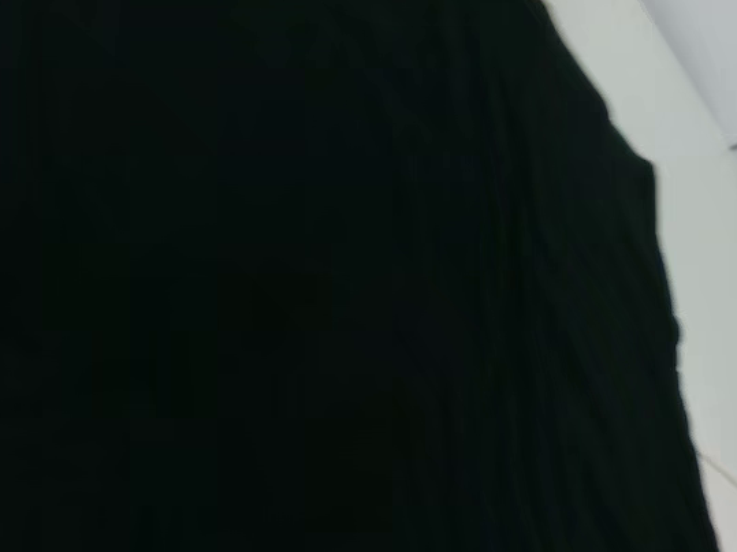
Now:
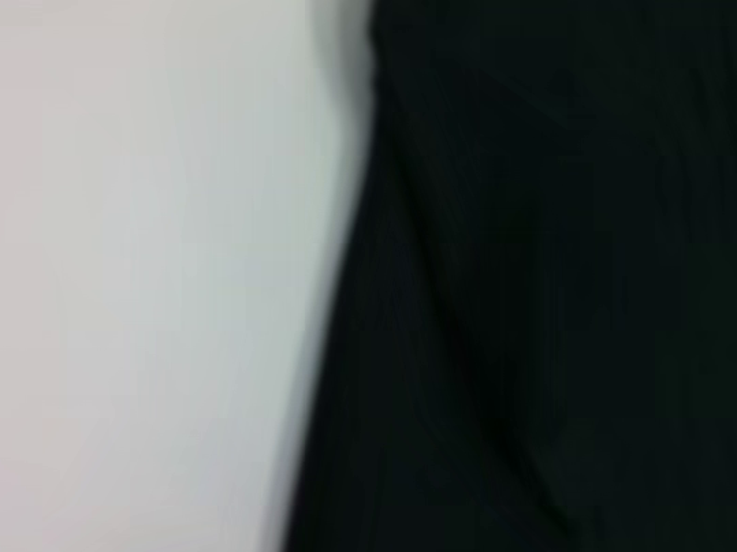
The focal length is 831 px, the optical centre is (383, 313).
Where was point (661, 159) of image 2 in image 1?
[411, 416]
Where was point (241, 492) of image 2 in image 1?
out of view
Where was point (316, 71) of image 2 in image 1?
out of view
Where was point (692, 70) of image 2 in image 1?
[462, 289]
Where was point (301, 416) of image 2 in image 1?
out of view
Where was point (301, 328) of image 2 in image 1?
out of view
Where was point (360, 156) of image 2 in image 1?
out of view
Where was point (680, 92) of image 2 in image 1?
[443, 320]
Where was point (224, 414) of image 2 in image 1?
out of view
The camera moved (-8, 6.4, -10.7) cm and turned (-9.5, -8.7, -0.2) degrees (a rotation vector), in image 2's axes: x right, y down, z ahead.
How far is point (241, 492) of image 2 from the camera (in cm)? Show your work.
Same point in image 1: out of view, so can't triangulate
Depth ~ 21.1 cm
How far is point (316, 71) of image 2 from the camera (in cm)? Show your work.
Same point in image 1: out of view, so can't triangulate
Depth ~ 26.8 cm
